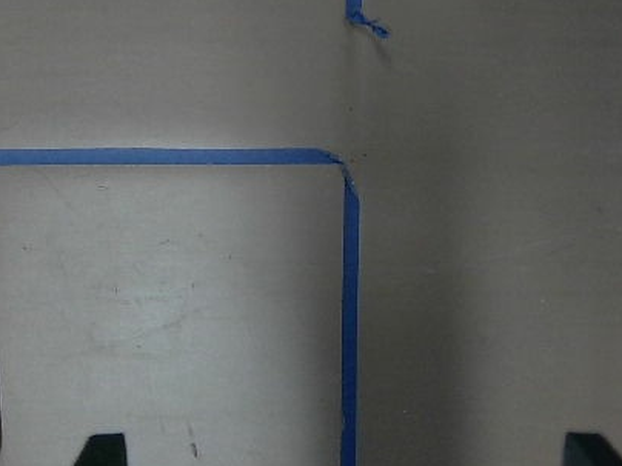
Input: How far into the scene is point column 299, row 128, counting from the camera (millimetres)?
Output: 446 mm
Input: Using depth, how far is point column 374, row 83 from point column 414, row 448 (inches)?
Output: 9.5 in
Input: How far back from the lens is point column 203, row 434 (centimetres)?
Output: 47.8 cm
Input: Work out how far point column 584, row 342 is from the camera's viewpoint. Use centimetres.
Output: 47.7 cm
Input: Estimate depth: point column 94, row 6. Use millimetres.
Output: 428 mm
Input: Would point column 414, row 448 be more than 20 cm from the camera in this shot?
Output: Yes
